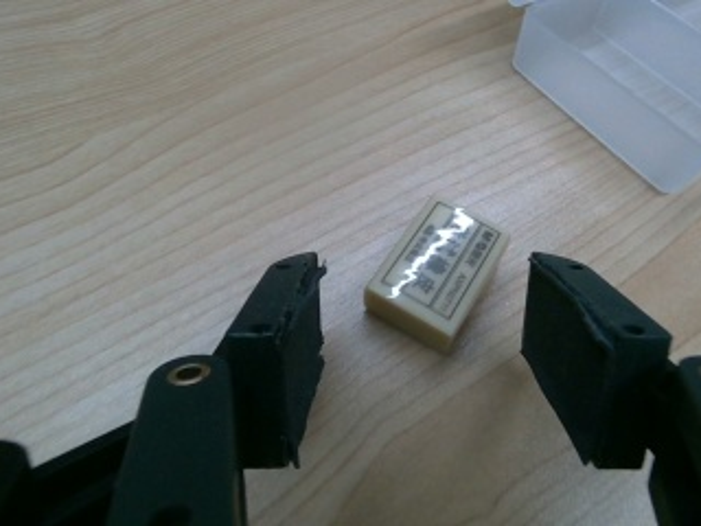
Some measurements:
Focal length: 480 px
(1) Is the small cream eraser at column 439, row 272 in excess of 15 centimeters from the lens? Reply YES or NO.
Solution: NO
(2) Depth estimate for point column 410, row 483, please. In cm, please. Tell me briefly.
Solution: Looks like 9.9 centimeters.
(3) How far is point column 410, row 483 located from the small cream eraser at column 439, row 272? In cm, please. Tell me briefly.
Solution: Around 4.6 centimeters.
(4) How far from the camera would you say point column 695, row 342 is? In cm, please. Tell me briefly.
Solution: Somewhere near 11.2 centimeters.
